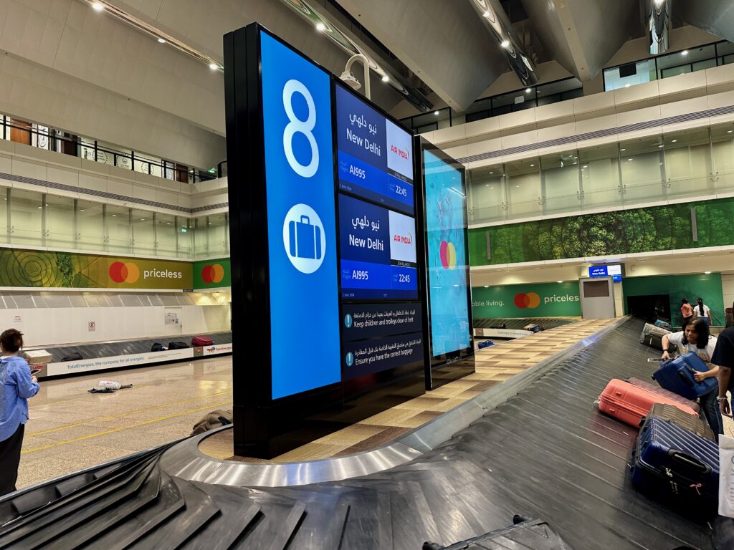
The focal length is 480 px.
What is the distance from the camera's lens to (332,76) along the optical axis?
3.36 metres

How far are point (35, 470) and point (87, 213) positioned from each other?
19.2 metres

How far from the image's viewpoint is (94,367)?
51.3ft

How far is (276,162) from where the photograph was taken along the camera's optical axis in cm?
270

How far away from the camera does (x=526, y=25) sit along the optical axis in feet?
68.0

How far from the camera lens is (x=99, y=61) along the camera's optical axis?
50.9ft

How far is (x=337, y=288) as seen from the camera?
315cm

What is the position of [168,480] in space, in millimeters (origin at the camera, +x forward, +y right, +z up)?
(2131, -889, -921)

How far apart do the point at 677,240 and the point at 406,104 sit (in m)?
14.8

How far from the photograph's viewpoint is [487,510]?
1.97m

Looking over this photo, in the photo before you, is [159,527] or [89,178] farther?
[89,178]

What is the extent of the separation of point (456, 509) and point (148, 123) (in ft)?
78.6

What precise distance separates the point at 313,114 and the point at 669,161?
1934cm

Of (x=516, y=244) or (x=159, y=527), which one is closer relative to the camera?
(x=159, y=527)

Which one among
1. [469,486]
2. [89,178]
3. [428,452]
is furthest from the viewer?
[89,178]

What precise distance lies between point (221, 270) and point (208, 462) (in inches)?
953

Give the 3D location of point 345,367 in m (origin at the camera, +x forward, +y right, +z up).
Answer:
(3.22, -0.15, -0.62)

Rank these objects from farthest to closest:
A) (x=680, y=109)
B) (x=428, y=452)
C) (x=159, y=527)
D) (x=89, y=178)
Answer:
(x=89, y=178) > (x=680, y=109) > (x=428, y=452) > (x=159, y=527)

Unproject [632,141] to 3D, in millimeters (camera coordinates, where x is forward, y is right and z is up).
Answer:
(18406, 10248, 5159)

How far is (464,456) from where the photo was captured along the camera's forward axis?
246 cm

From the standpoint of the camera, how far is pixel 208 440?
2.86m

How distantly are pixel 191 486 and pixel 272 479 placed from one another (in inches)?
13.5

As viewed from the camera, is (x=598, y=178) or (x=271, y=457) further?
(x=598, y=178)
